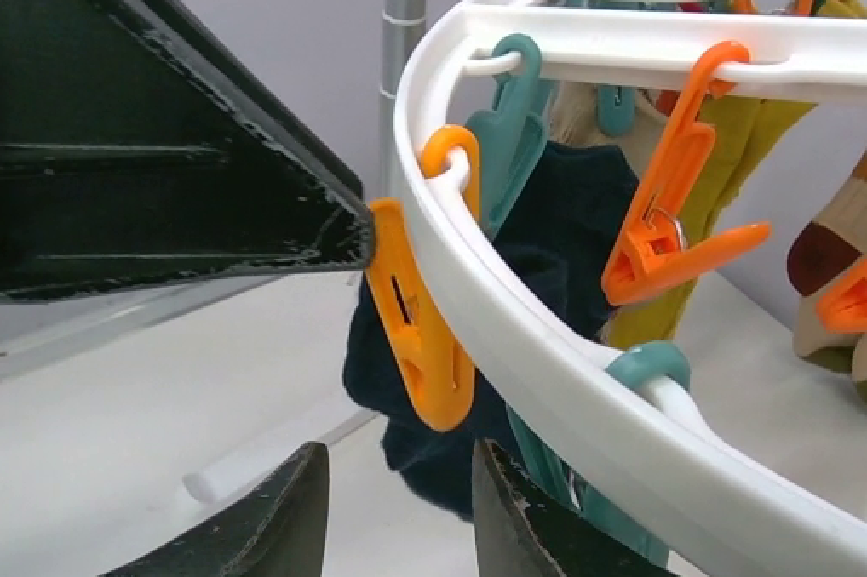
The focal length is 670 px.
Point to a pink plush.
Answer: no pink plush visible
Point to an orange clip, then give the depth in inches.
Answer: (421,336), 6.0in
